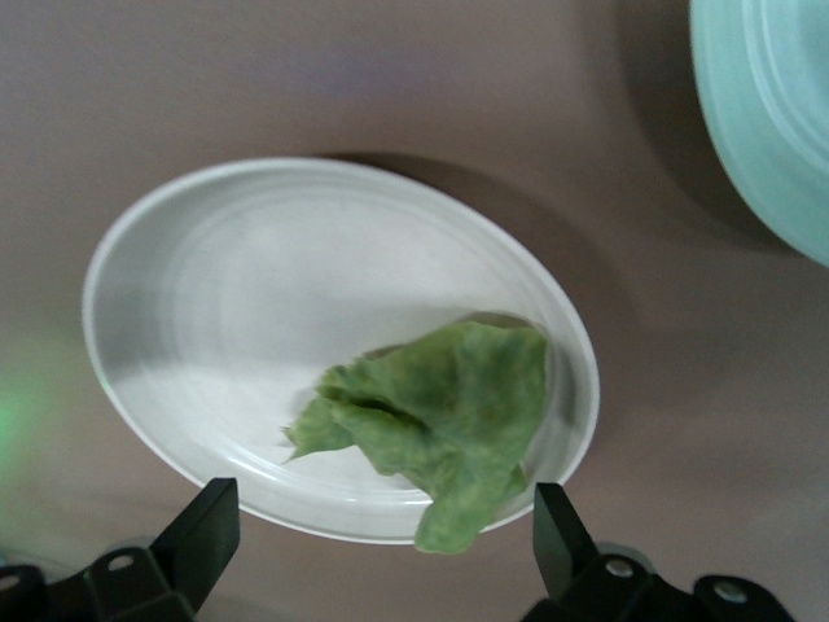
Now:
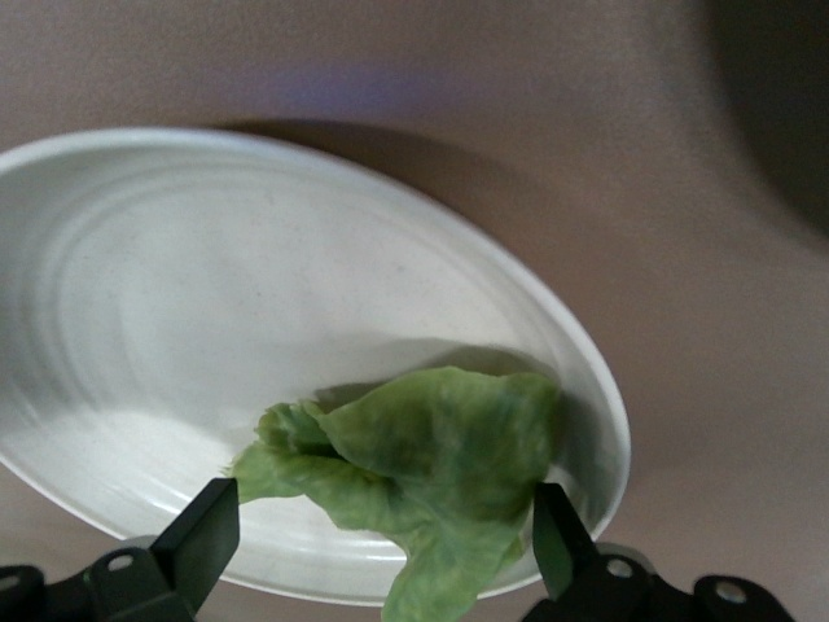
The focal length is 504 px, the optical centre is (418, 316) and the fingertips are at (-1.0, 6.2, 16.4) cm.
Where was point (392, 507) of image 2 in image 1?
[424, 443]
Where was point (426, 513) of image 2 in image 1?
[451, 445]
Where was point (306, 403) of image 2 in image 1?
[357, 362]
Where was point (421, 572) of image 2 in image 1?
[447, 494]
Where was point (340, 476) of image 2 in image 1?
[383, 420]
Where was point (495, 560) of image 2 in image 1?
[505, 477]
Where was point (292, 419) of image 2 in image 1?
[345, 377]
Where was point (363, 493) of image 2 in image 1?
[402, 432]
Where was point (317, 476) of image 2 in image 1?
[367, 419]
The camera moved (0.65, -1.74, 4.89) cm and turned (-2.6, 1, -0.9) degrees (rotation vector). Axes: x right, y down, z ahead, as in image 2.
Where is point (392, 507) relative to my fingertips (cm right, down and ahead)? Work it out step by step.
Same point in image 1: (424, 443)
Lens distortion: small
With the camera's turn undone = (424, 443) rotated by (2.6, -1, 0.9) degrees = (413, 419)
Disparity in y = 419 − 507 = -88 px
Pixels from centre = 419 − 316 = 103 px
Depth = (focal length × move down − pixels from centre × move ahead) ÷ disparity = (504 × (-1.74) − 103 × 4.89) ÷ (-88) = (-876.96 − 503.67) ÷ (-88) = -1380.63 ÷ (-88) = 15.7 cm
Right of the camera = (x − centre x) × depth ÷ focal length = (392 − 418) × 15.7 ÷ 504 = -0.8 cm
Down from the camera = (y − centre y) × depth ÷ focal length = (507 − 316) × 15.7 ÷ 504 = 5.9 cm
From the fingertips = (right, down, depth) − fingertips = (-0.8, 5.9, 15.7) − (-1.0, 6.2, 16.4) = (0.2, -0.3, -0.7) cm
Would the fingertips close on that exact spot? yes
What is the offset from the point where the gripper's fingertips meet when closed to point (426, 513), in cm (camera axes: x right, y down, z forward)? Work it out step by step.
Same point in image 1: (451, 445)
Lens distortion: small
With the camera's turn undone = (451, 445) rotated by (2.6, -1, 0.9) degrees = (440, 421)
Disparity in y = 421 − 513 = -92 px
Pixels from centre = 421 − 316 = 105 px
Depth = (focal length × move down − pixels from centre × move ahead) ÷ disparity = (504 × (-1.74) − 105 × 4.89) ÷ (-92) = (-876.96 − 513.45) ÷ (-92) = -1390.41 ÷ (-92) = 15.1 cm
Right of the camera = (x − centre x) × depth ÷ focal length = (426 − 418) × 15.1 ÷ 504 = 0.2 cm
Down from the camera = (y − centre y) × depth ÷ focal length = (513 − 316) × 15.1 ÷ 504 = 5.9 cm
From the fingertips = (right, down, depth) − fingertips = (0.2, 5.9, 15.1) − (-1.0, 6.2, 16.4) = (1.2, -0.3, -1.3) cm
Would the fingertips close on that exact spot? yes
